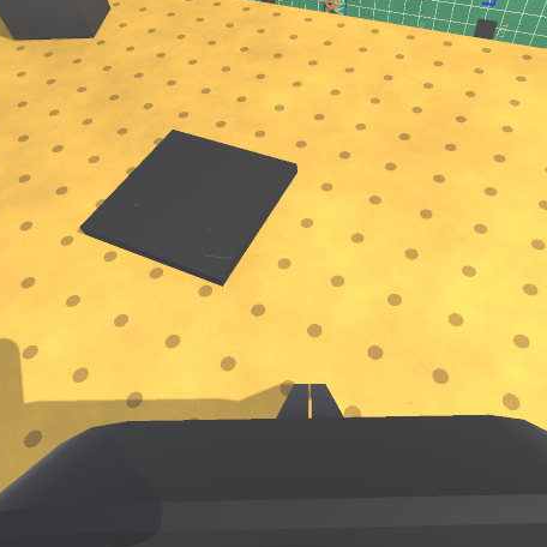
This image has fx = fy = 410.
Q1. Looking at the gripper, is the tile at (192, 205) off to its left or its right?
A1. Left

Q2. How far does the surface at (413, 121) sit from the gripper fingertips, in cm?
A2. 18.7 cm

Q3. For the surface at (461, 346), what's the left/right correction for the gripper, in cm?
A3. Right by 6.6 cm

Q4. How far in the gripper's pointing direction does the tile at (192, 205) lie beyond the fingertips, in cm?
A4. 6.5 cm

